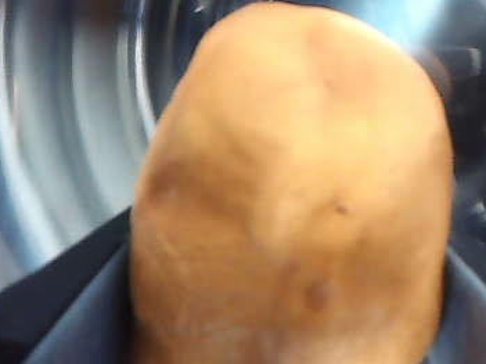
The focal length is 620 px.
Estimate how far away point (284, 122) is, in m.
0.087
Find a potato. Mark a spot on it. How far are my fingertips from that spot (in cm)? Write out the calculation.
Where the fingertips would meet: pixel (288, 216), depth ≈ 13.4 cm
Potato: pixel (292, 223), depth ≈ 8.4 cm
Forward = object depth - fingertip depth = 8.4 - 13.4 = -5.0 cm
Right of the fingertips ≈ 0.1 cm
Down from the fingertips ≈ -0.9 cm
Straight-line distance = sqrt(forward^2 + right^2 + down^2) = sqrt((-5.0)^2 + 0.1^2 + (-0.9)^2) = 5.1 cm
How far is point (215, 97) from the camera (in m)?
0.090
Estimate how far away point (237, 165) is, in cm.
8.6
